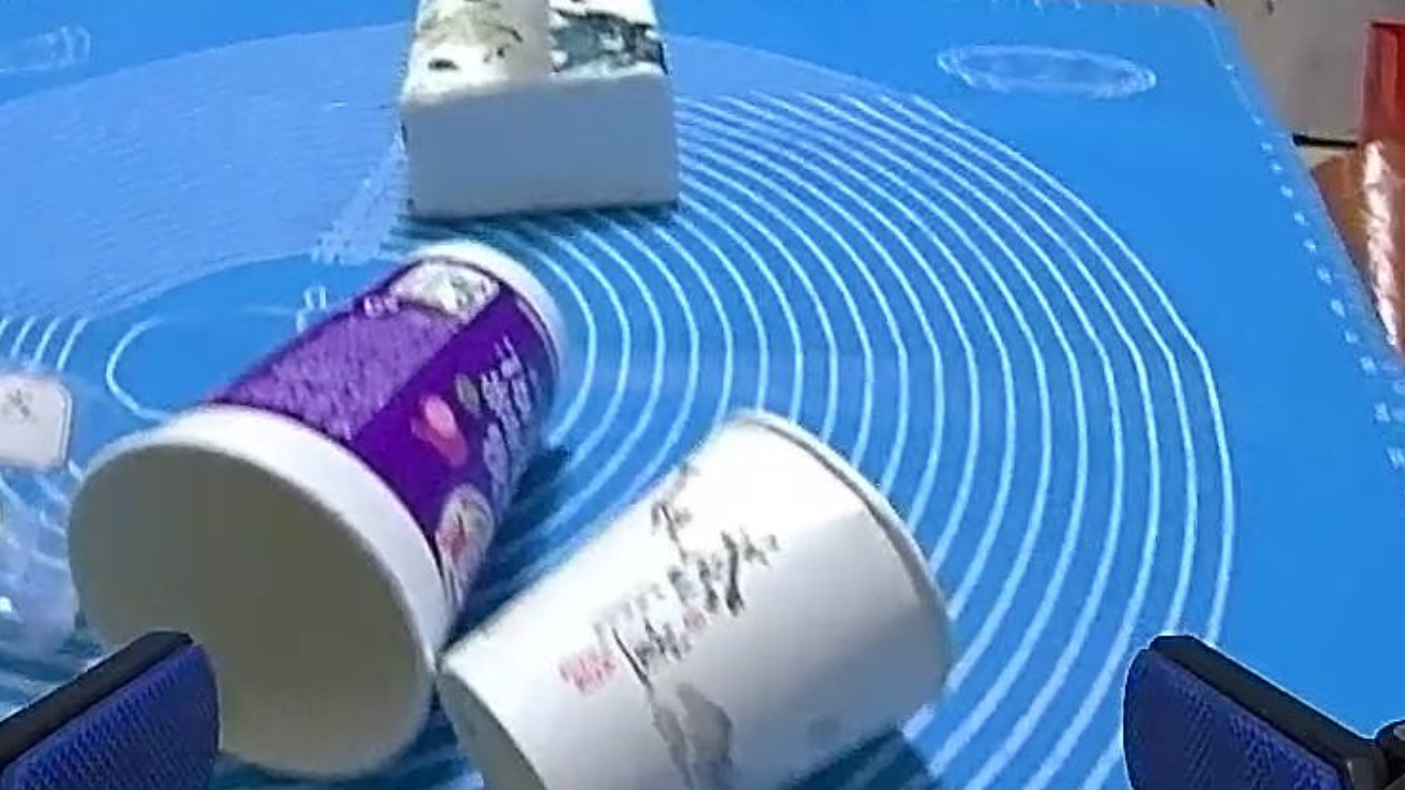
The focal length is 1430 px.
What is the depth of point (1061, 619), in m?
0.309
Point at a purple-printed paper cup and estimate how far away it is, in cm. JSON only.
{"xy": [311, 524], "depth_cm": 24.5}
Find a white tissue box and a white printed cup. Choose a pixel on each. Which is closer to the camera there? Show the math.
White tissue box: pixel (501, 128), depth: about 45.5 cm
White printed cup: pixel (754, 617), depth: about 23.9 cm
Depths: 23.9 < 45.5
Closer: white printed cup
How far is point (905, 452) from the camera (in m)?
0.363
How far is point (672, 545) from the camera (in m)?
0.250
